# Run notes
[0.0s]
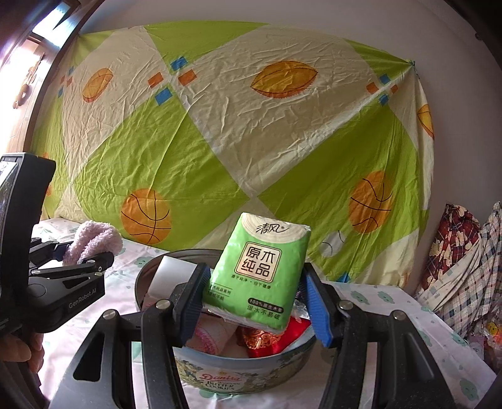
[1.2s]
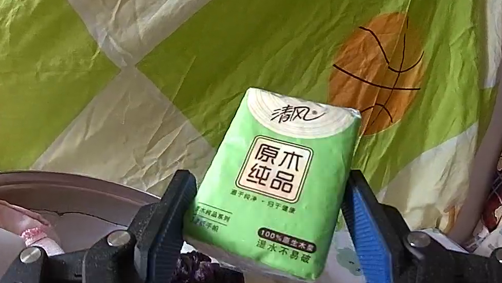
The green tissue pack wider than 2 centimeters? yes
